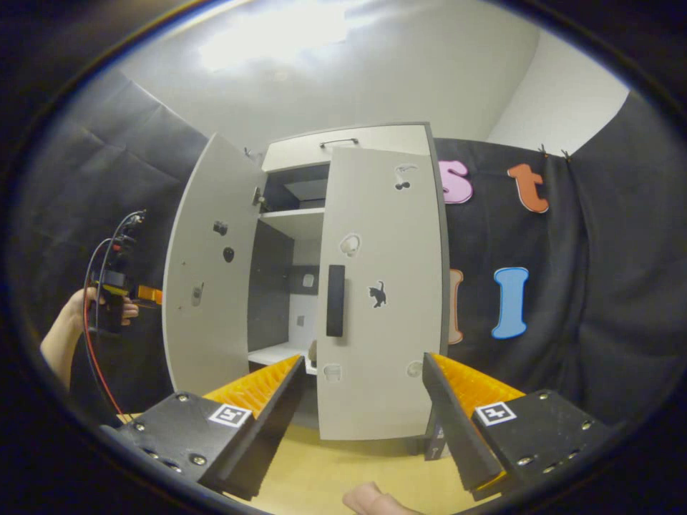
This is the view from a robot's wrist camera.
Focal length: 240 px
* **the spot at column 174, row 267 vs the spot at column 464, row 281 nearer:** the spot at column 174, row 267
* **the spot at column 344, row 141 distance from lens:** 59 centimetres
* **distant one of the spot at column 310, row 174, the spot at column 370, row 298:** the spot at column 310, row 174
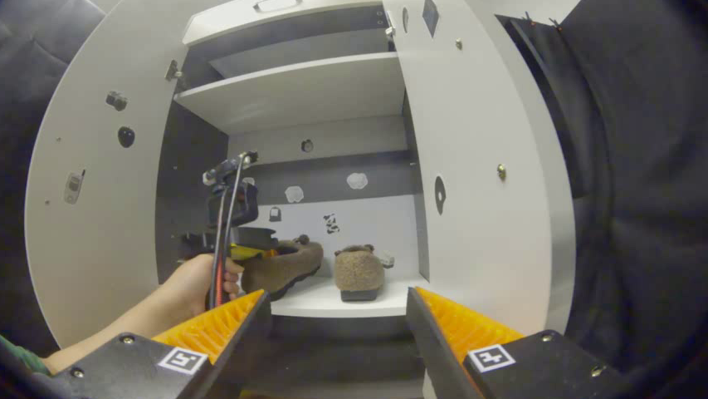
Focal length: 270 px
* **the spot at column 189, row 138 vs the spot at column 442, row 153 nearer:** the spot at column 442, row 153
* **the spot at column 286, row 238 distance from lens:** 63 centimetres
* **distant one of the spot at column 493, row 178, the spot at column 301, row 73:** the spot at column 301, row 73
